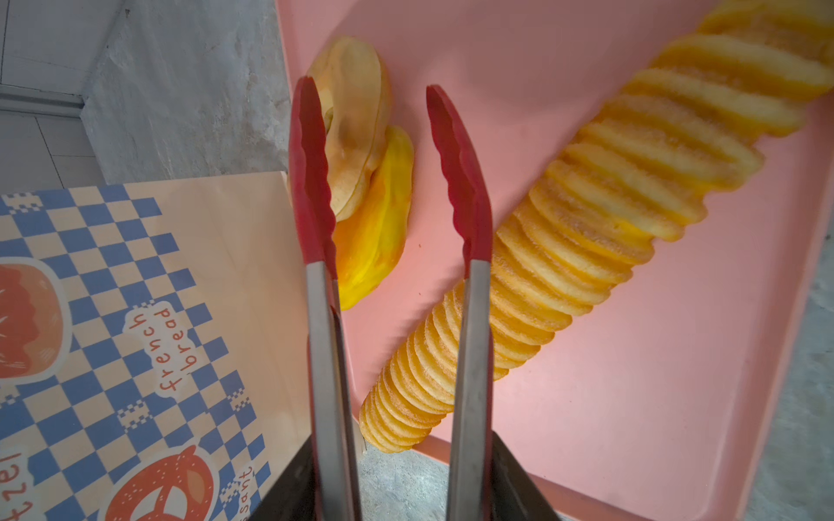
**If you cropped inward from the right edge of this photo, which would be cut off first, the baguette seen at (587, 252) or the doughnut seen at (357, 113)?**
The baguette.

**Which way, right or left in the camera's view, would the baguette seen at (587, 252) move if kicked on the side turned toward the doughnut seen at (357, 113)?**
Right.

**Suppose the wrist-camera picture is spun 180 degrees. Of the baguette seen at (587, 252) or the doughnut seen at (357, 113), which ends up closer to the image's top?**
The baguette.

